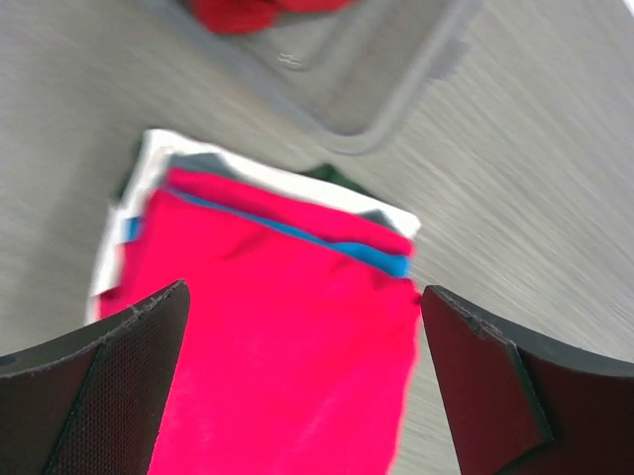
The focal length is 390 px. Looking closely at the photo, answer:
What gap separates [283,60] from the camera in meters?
0.33

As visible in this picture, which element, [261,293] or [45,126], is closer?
[261,293]

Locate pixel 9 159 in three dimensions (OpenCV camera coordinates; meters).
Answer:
(-0.215, -0.056, 0.267)

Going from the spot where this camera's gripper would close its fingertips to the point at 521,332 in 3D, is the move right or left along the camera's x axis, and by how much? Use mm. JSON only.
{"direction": "right", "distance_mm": 53}

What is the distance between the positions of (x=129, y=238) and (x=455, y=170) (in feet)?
1.05

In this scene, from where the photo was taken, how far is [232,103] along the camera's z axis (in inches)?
12.47

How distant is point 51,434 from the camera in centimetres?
6.8

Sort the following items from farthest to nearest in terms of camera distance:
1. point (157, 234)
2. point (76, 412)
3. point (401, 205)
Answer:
point (401, 205)
point (157, 234)
point (76, 412)

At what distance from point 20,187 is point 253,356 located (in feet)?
0.67

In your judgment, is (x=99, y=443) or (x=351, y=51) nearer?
(x=99, y=443)

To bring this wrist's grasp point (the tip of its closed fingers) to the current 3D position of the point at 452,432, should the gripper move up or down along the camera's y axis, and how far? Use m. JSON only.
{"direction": "down", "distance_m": 0.041}

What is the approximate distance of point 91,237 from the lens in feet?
0.96

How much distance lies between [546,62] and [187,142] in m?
0.41

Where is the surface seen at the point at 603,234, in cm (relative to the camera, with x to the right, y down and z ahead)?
(38.5, -0.8, 51.7)

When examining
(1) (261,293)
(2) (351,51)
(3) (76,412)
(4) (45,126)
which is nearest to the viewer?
(3) (76,412)

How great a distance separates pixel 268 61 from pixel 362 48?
3.52 inches

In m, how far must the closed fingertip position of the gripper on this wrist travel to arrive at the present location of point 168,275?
0.11

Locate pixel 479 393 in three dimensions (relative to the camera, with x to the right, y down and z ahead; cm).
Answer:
(4.1, 3.9, 9.9)

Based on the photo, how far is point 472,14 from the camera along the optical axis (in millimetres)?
389

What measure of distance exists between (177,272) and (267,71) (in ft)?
0.63

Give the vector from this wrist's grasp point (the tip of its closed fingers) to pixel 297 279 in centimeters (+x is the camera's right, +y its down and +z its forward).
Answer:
(-1.0, 0.8, 10.6)

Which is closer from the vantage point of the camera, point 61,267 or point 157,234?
point 157,234

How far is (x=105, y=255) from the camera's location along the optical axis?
28.7cm

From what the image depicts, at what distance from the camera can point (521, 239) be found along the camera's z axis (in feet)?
1.51

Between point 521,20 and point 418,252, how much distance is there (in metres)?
0.28

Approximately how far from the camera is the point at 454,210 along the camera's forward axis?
16.41 inches

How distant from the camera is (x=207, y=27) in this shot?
0.29 metres
